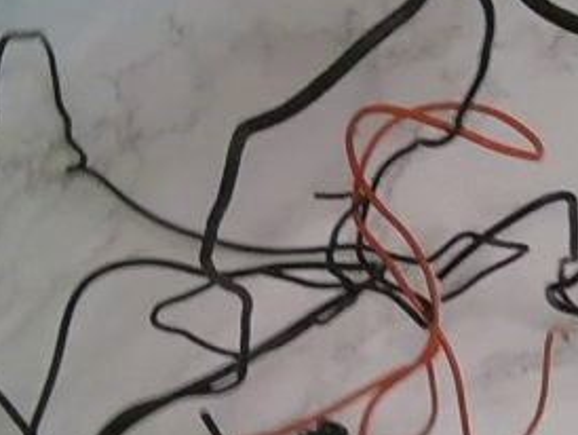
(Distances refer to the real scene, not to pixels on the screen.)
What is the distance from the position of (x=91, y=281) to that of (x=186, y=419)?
0.064m

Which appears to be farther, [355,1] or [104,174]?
[355,1]

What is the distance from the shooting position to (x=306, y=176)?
345mm

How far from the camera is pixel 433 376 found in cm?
28.7

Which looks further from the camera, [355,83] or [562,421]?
[355,83]

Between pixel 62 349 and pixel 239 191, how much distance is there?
98 mm

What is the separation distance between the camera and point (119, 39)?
1.270 feet

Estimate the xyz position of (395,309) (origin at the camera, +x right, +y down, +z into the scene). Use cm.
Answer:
(4.0, 3.4, 30.5)

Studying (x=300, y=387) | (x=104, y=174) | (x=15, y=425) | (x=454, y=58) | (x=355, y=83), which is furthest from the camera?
(x=454, y=58)

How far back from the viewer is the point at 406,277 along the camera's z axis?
1.036 feet

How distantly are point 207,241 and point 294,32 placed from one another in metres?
0.145

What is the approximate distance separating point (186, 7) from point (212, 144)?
0.096m

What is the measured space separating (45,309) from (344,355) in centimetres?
10.4

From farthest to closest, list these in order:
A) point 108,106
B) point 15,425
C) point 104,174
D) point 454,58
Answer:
point 454,58 → point 108,106 → point 104,174 → point 15,425

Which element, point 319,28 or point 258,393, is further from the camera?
point 319,28

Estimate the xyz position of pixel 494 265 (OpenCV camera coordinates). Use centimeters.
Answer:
(8.3, 1.9, 32.6)

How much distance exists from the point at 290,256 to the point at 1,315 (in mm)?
104

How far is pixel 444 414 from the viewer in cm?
27.7

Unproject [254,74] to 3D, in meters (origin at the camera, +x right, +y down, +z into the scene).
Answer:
(-0.015, -0.065, 0.385)

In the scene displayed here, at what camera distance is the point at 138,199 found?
1.063ft

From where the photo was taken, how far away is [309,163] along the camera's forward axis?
0.351 metres

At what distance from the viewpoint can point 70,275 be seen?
0.971 feet

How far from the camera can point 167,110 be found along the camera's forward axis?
0.360m
